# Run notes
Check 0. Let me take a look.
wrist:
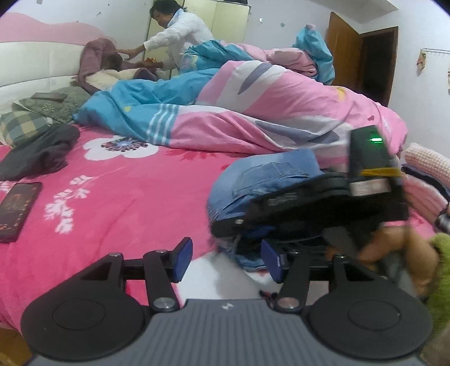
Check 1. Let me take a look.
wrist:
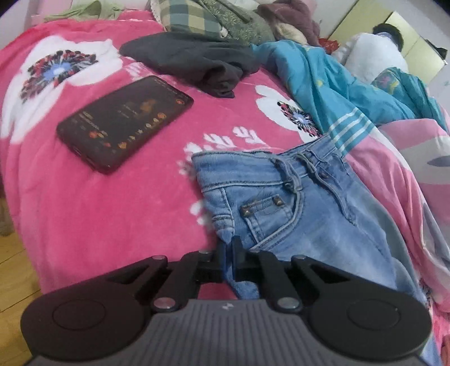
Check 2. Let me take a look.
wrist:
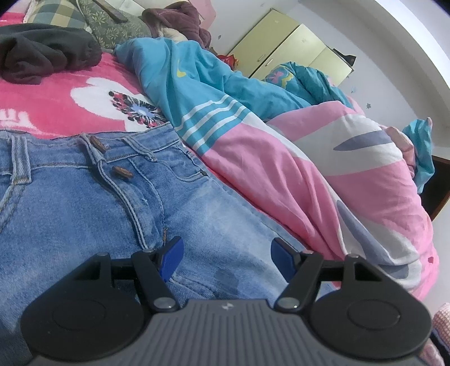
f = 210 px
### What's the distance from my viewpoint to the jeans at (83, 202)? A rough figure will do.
114 millimetres

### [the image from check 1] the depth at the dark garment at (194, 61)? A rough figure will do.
266 millimetres

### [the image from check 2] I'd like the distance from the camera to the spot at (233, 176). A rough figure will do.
354 millimetres

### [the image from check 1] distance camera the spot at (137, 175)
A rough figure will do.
165 millimetres

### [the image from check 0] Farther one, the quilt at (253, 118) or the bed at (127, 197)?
the quilt

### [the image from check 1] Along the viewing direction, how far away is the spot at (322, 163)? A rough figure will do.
328 millimetres

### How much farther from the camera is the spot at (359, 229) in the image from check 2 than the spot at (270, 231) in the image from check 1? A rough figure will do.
153 millimetres

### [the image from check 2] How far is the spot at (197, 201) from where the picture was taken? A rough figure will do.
221 millimetres

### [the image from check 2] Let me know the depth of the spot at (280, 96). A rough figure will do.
574 millimetres

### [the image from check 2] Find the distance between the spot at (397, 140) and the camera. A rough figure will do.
429 millimetres

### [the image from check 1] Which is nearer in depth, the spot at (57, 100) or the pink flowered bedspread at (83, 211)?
the pink flowered bedspread at (83, 211)

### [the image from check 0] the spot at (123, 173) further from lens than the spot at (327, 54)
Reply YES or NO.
NO

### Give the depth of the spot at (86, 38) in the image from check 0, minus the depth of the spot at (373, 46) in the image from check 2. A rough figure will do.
-914 millimetres

